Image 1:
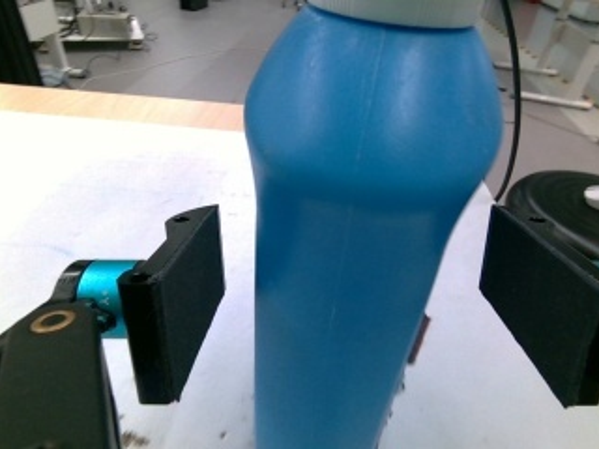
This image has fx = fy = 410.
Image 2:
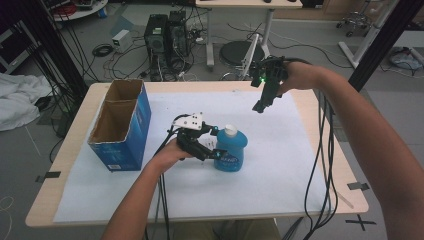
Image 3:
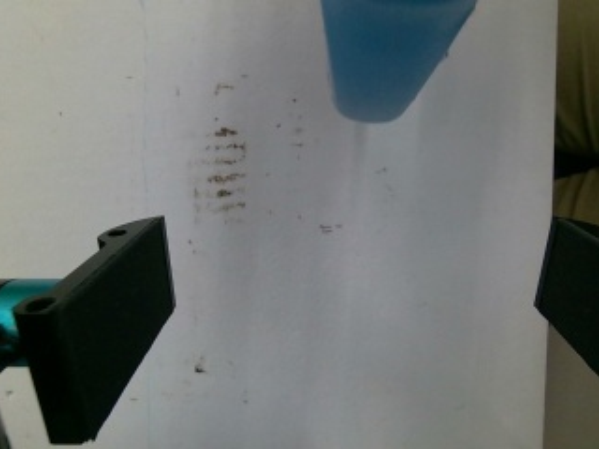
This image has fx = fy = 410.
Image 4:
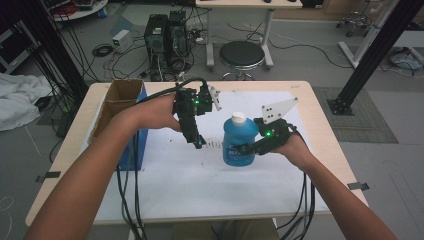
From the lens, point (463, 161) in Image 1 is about 82 millimetres away.
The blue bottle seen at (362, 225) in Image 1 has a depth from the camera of 88 millimetres.
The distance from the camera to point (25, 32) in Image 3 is 319 millimetres.
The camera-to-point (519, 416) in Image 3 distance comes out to 290 millimetres.
